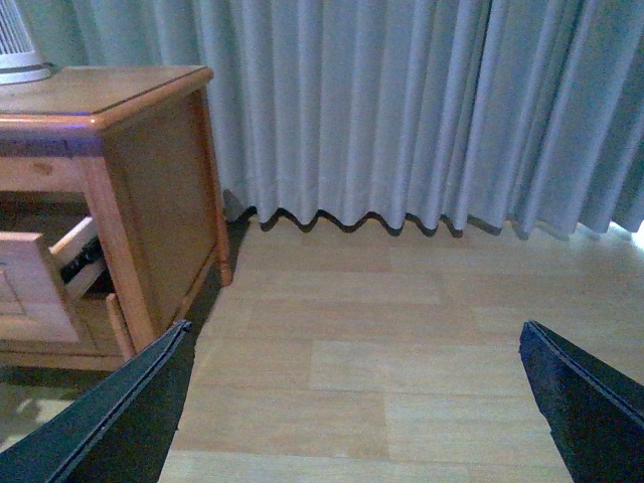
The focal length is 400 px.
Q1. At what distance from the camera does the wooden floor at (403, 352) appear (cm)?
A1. approx. 81.3cm

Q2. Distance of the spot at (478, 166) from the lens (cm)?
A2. approx. 109.8cm

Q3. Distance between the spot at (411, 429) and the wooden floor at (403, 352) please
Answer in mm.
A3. approx. 175mm

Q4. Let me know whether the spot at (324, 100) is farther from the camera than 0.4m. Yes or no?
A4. yes

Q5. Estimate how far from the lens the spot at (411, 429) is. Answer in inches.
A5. approx. 26.1in

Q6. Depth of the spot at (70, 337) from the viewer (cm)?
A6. approx. 51.4cm

